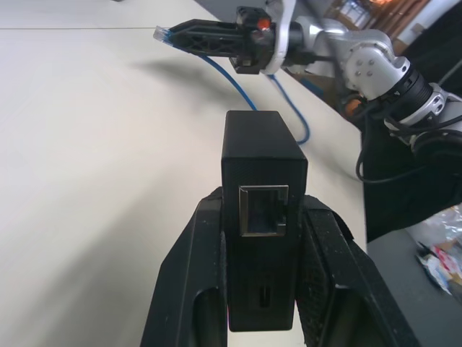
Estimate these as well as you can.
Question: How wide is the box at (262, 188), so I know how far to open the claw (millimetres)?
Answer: 19

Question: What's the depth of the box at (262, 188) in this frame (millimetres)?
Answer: 71

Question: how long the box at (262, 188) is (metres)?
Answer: 0.073

